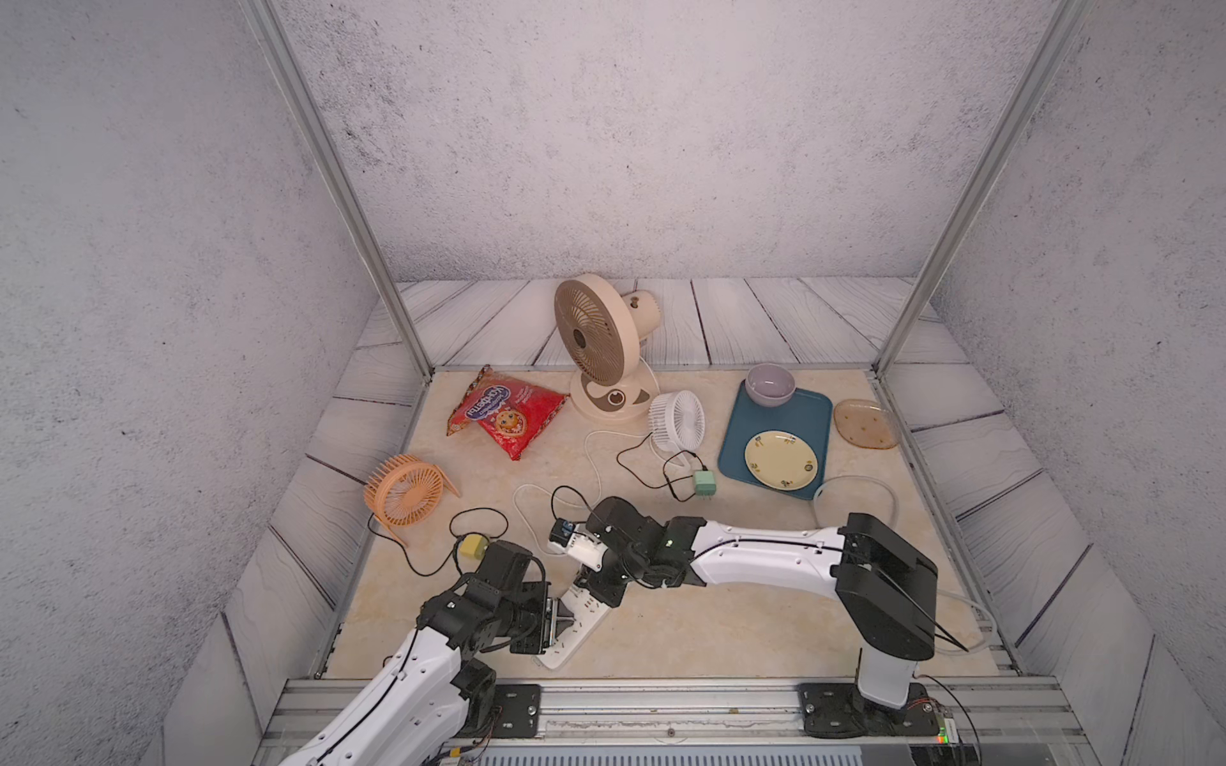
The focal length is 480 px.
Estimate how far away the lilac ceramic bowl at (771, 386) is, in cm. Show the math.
Endpoints: (746, 386), (796, 386)
Real size ≈ 11.4 cm
Size in the image = 796 - 746 = 50 px
Depth = focal length × real size / size in the image = 480 × 11.4 / 50 = 109.4 cm
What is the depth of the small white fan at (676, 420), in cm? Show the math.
Endpoints: (658, 447), (695, 392)
Real size ≈ 14.8 cm
Size in the image = √((695 - 658)² + (447 - 392)²) = 66 px
Depth = focal length × real size / size in the image = 480 × 14.8 / 66 = 107.6 cm
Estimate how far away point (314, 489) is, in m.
0.830
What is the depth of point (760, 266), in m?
1.060
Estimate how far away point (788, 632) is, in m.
0.825
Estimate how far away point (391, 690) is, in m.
0.500
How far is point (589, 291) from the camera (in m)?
0.918
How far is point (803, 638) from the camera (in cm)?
81.9
